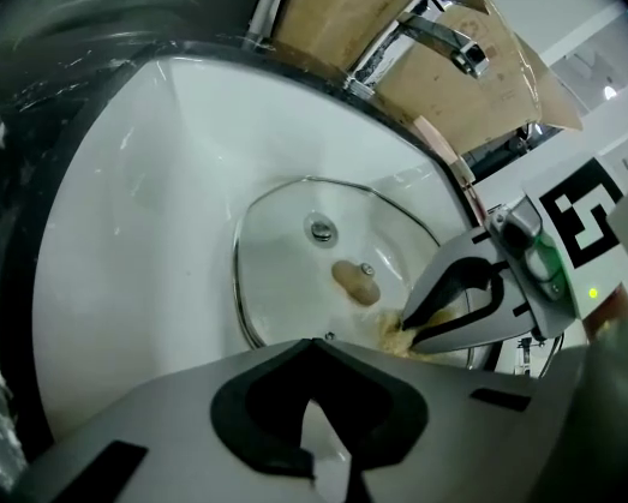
Prompt: Compute the norm of the vector from the scrubber at <394, 334> to pixel <364, 87>.
Response: 28.5 cm

Prompt: How far away from the viewer does the scrubber at <394, 334> sit?
Response: 13.5 cm

Prompt: Is pixel <442, 231> less than 48 cm away from where the picture was taken? Write 1 for yes and 0 for no.
Response: 1

Prompt: Compare the depth of pixel <426, 323> and pixel <192, 263>. Which is farther?
Response: Pixel <426, 323>

Prompt: Pixel <216, 340> and pixel <261, 295>: which of them is farther from the lens?
Response: Pixel <261, 295>

Prompt: Pixel <192, 263> from pixel <310, 256>, distance?
Response: 14.5 cm

